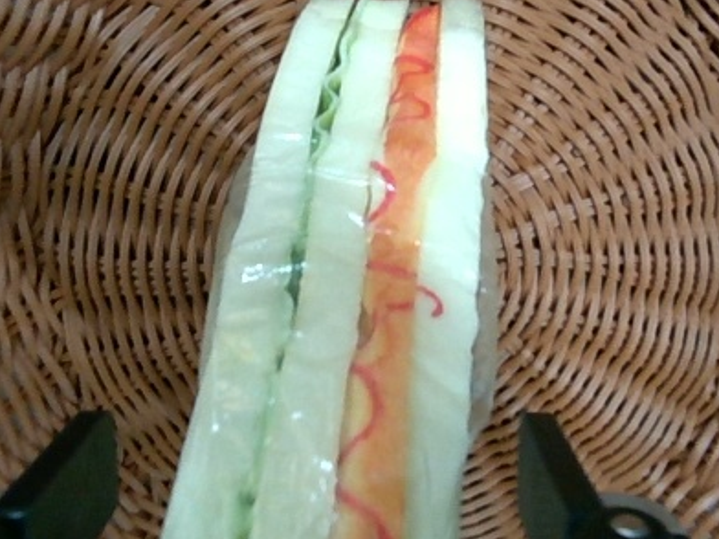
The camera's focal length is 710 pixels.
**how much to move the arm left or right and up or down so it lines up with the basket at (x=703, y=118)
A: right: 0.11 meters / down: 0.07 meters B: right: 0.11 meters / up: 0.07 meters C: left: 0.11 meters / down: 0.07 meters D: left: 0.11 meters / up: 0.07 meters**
B

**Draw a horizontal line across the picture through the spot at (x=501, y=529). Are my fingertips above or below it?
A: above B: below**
A

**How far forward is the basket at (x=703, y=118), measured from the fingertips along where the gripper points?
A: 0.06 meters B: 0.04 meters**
A

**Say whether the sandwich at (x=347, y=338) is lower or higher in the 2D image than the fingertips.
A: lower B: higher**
B

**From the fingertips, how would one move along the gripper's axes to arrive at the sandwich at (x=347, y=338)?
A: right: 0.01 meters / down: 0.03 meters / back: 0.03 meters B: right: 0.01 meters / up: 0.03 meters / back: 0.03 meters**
B

